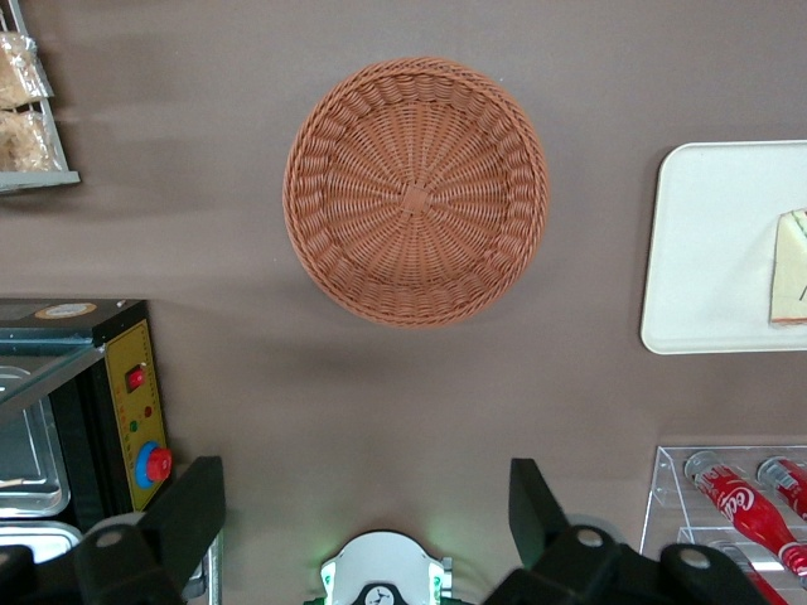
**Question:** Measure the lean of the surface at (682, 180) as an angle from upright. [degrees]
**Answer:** 89

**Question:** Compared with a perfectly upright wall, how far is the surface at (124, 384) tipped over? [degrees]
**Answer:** 0

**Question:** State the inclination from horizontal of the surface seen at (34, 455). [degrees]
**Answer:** 10

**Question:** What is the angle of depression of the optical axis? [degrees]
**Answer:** 74

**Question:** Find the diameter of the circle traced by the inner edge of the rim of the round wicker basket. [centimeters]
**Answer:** 27.4

